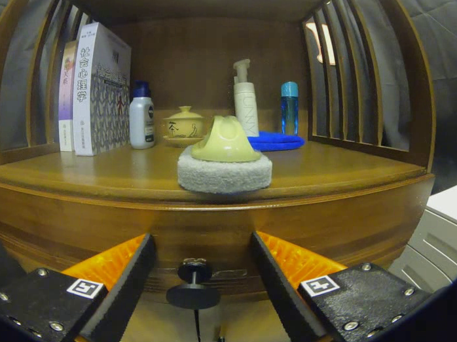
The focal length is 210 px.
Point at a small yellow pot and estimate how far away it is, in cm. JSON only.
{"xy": [185, 123], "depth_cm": 37.8}
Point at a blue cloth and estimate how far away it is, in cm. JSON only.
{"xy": [272, 141], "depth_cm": 34.2}
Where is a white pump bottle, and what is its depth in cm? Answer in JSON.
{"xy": [243, 87], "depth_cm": 40.8}
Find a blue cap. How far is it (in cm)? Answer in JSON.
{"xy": [290, 87], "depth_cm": 38.5}
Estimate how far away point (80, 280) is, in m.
0.06
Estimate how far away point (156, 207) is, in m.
0.14
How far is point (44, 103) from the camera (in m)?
0.29
